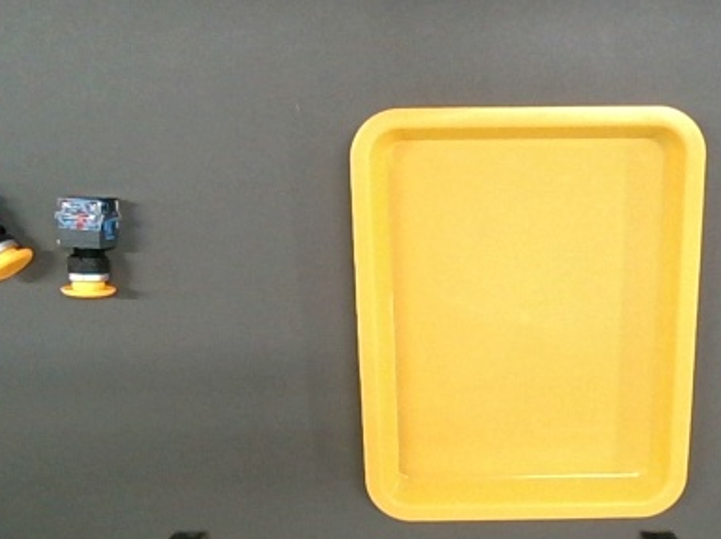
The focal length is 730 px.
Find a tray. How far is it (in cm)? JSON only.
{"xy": [525, 238], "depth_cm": 58.0}
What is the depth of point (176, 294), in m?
0.594
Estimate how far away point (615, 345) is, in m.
0.599
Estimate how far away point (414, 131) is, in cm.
54.4
